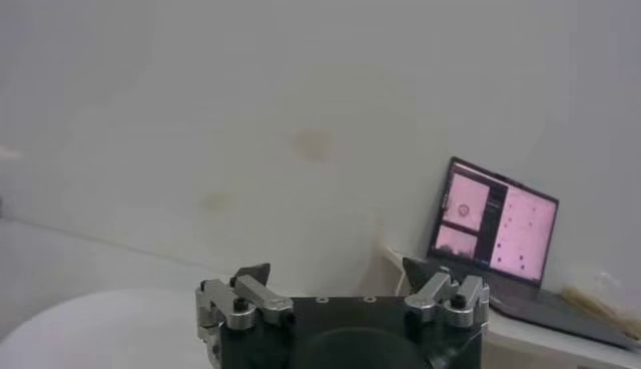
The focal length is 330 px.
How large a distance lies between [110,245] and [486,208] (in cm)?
85.4

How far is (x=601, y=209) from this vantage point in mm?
970

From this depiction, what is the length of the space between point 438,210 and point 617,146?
24.61 inches

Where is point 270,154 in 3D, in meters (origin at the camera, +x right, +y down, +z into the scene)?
(-0.112, -0.076, 0.708)

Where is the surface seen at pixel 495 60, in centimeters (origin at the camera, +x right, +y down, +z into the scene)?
(42.9, -32.4, 81.6)

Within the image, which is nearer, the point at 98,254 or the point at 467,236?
the point at 98,254

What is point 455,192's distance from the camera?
81.1cm

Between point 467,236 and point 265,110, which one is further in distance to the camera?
point 467,236

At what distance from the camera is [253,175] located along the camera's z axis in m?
0.705

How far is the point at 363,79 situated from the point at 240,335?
0.685 metres

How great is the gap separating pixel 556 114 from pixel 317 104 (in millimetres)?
664

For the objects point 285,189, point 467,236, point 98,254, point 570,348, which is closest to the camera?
point 570,348

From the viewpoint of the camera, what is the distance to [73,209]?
62.5 centimetres

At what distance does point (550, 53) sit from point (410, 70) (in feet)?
1.349

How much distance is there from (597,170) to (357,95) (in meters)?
0.765

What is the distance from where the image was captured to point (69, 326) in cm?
38.2

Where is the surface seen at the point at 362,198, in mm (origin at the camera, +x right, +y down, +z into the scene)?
(91, 17, 774)

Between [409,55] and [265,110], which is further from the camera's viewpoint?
[409,55]

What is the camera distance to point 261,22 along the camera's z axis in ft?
2.203

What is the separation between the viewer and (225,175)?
0.690 m

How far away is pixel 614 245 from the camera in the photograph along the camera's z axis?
1.002 m

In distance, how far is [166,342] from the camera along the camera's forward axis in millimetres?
429

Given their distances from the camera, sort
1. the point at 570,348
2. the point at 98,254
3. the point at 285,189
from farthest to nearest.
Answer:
the point at 285,189 → the point at 98,254 → the point at 570,348
